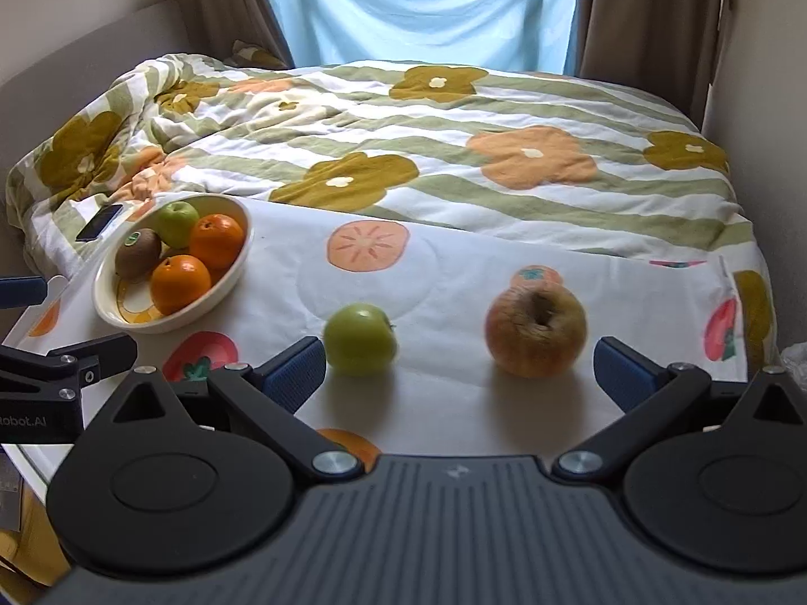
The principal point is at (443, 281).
[request] What are the camera-frame x, y, z coordinates of the dark phone, in cm? The axes are x right, y down, z forward.
[reply] (-85.9, -3.4, 72.4)
